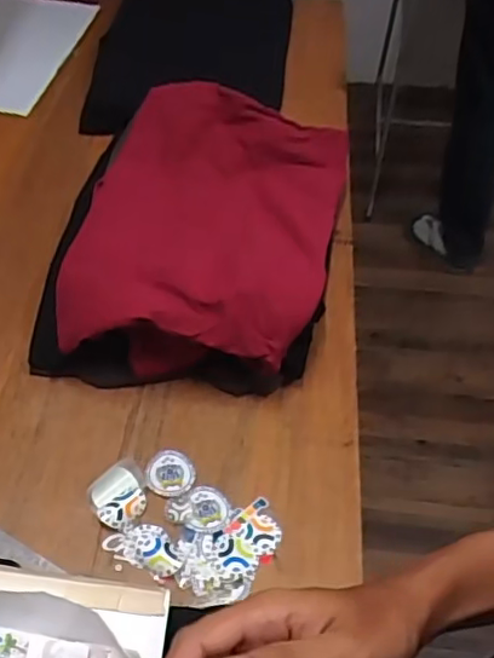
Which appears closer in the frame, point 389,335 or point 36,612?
point 36,612

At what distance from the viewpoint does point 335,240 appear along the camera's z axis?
114.3 cm

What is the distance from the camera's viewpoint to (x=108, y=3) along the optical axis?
62.39 inches

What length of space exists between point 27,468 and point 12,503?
0.050 metres

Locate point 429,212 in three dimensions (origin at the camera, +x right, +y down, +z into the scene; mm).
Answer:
(588, -359, 2469)

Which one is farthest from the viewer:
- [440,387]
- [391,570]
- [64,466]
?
[440,387]

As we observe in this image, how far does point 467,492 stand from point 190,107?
117.4cm

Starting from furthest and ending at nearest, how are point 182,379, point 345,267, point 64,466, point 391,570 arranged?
point 391,570 → point 345,267 → point 182,379 → point 64,466

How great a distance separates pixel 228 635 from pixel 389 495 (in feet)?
4.906

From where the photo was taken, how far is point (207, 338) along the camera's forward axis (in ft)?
2.792

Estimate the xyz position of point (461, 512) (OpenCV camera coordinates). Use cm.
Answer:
(53.6, 46.3, 172.1)

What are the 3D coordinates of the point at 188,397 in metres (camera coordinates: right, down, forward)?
(-0.079, 0.092, 0.904)

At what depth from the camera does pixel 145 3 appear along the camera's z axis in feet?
5.270

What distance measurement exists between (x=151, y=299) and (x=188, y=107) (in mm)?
441

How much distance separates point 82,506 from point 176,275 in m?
0.309

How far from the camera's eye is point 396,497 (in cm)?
172.5

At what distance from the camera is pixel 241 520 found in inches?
30.81

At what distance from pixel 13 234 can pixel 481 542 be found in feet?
3.053

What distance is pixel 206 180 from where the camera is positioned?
1120mm

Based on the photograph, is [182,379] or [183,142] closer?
[182,379]

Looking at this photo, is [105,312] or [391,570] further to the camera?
[391,570]

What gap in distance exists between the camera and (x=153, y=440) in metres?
0.841

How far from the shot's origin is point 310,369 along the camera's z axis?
946 mm
